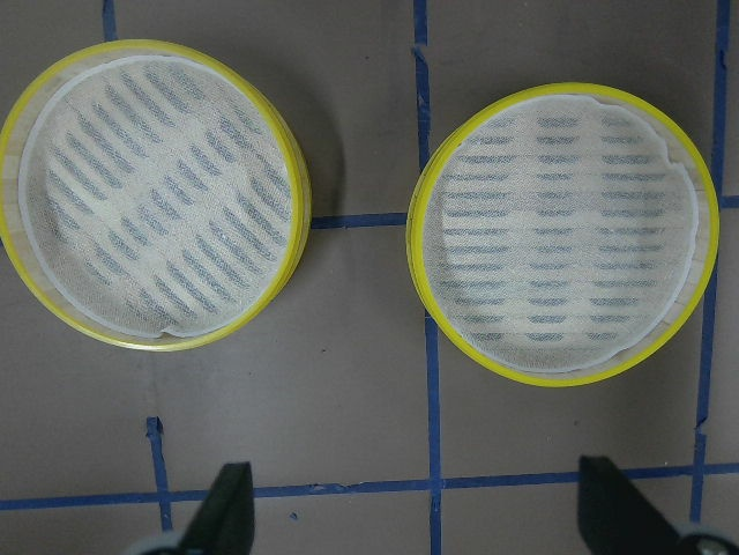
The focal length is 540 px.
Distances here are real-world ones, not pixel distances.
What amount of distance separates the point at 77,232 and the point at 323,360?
21.9cm

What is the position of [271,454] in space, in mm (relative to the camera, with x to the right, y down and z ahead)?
(-89, 157, 476)

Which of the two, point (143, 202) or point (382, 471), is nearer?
point (143, 202)

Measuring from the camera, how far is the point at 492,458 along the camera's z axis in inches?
18.82

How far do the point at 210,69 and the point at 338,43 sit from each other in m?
0.105

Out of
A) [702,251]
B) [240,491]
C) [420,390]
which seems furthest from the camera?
[420,390]

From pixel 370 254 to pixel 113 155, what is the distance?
0.212 metres

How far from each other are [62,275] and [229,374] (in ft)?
0.497

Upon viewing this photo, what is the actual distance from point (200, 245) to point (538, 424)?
0.325 metres

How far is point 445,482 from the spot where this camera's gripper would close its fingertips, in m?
0.349

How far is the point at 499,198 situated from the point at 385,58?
0.465 feet

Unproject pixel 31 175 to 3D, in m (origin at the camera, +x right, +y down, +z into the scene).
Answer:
(-0.254, -0.076, 0.400)

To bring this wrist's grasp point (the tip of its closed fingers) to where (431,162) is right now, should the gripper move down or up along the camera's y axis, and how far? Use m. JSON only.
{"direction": "up", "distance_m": 0.144}

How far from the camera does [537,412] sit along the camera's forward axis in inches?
18.57

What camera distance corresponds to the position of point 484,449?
47.7 centimetres

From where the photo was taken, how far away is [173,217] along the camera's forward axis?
0.415 m

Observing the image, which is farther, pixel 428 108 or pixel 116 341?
pixel 428 108

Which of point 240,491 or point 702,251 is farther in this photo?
point 702,251

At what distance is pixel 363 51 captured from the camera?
1.381 feet

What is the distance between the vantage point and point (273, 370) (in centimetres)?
46.4

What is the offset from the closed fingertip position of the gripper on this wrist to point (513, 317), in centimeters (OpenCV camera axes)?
(10.1, -2.6, 27.0)

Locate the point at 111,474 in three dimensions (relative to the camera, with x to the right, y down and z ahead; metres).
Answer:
(-0.233, 0.176, 0.479)

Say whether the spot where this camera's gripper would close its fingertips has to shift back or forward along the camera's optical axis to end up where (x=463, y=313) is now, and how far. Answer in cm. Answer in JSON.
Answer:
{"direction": "forward", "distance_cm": 26.7}

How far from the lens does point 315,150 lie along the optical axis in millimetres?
433

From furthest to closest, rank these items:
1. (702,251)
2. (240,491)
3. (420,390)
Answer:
(420,390), (702,251), (240,491)

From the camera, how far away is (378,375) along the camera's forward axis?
1.526ft

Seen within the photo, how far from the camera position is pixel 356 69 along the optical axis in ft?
1.389
